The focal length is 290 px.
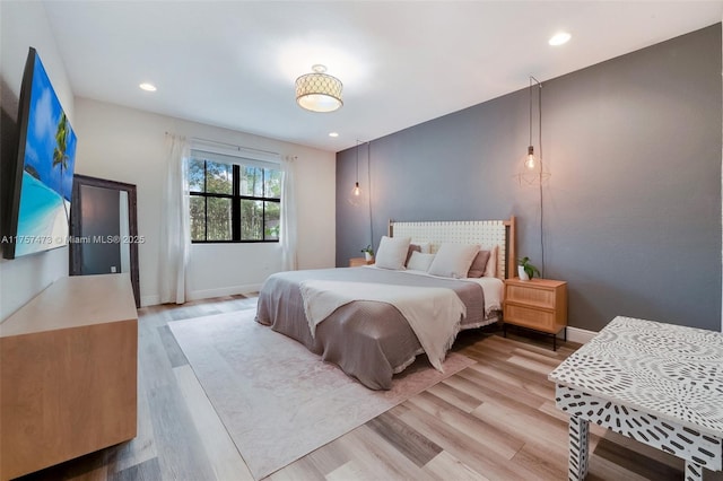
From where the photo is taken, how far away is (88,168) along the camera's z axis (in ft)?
12.0

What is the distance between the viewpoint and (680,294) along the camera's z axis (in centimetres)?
241

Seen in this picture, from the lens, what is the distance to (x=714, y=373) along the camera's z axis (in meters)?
1.19

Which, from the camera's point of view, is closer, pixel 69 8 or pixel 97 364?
pixel 97 364

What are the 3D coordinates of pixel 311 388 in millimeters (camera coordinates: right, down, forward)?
(-353, 1042, 2053)

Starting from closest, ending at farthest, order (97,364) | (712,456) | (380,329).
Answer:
1. (712,456)
2. (97,364)
3. (380,329)

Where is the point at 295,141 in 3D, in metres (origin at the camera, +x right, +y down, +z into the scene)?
(-1.22, -1.82, 5.39)

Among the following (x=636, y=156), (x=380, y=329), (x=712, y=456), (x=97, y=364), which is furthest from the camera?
(x=636, y=156)

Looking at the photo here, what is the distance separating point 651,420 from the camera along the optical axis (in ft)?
3.27

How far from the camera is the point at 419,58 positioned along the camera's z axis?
8.83ft

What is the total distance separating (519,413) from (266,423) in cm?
152

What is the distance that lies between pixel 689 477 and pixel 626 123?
2.83m

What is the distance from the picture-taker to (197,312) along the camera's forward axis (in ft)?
12.8

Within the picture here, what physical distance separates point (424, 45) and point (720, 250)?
9.29 feet

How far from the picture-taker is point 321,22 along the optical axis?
7.32 feet

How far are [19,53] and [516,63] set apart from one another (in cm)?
361

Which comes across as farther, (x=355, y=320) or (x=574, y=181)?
(x=574, y=181)

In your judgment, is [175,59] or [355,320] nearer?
[355,320]

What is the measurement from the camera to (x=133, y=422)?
144cm

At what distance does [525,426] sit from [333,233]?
4924mm

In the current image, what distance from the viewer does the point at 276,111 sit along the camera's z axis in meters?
3.95

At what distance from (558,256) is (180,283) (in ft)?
16.1

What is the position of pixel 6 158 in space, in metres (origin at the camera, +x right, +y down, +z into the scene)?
(-1.70, -0.39, 1.40)
